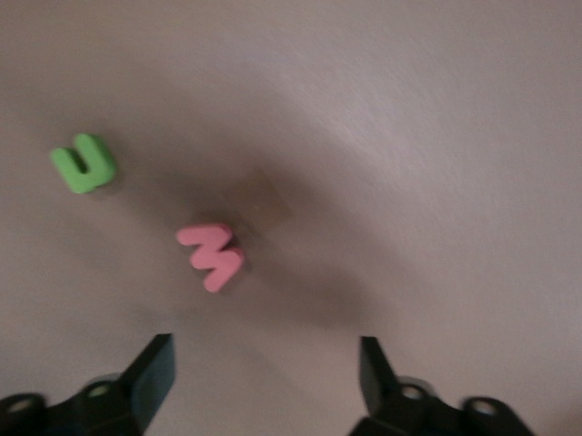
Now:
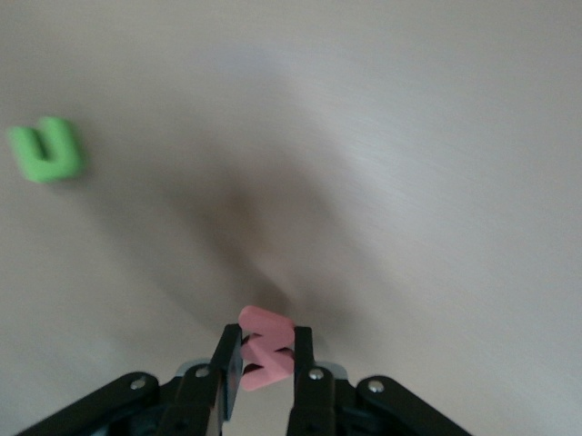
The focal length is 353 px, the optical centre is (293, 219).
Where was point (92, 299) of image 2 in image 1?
[144, 286]
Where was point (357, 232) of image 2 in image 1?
[364, 187]
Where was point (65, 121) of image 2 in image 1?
[94, 135]
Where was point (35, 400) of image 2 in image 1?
hidden
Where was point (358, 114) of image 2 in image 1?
[346, 79]
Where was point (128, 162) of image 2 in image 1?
[152, 161]
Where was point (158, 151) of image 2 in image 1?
[176, 147]
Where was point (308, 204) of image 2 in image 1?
[315, 170]
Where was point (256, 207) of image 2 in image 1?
[270, 180]
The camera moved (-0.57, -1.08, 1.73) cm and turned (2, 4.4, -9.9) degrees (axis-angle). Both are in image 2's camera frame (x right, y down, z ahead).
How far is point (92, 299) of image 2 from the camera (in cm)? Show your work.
Match in image 1: (144, 286)
Lens distortion: small
Corrected for the turn = (144, 286) rotated by (-2, -4.4, 9.9) degrees = (99, 271)
Shift in y = 271 − 299 = -28 px
Pixels from centre = 271 − 219 = 52 px
Depth = (focal length × move down − pixels from centre × move ahead) ÷ shift = (353 × (-1.08) − 52 × 1.73) ÷ (-28) = (-381.24 − 89.96) ÷ (-28) = -471.2 ÷ (-28) = 16.8 cm
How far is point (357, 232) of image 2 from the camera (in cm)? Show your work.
Match in image 1: (364, 187)
Lens distortion: small
Corrected for the turn = (364, 187) rotated by (-2, -4.4, 9.9) degrees = (339, 210)
Shift in y = 210 − 232 = -22 px
Pixels from centre = 210 − 219 = -9 px
Depth = (focal length × move down − pixels from centre × move ahead) ÷ shift = (353 × (-1.08) − (-9) × 1.73) ÷ (-22) = (-381.24 − (-15.57)) ÷ (-22) = -365.67 ÷ (-22) = 16.6 cm
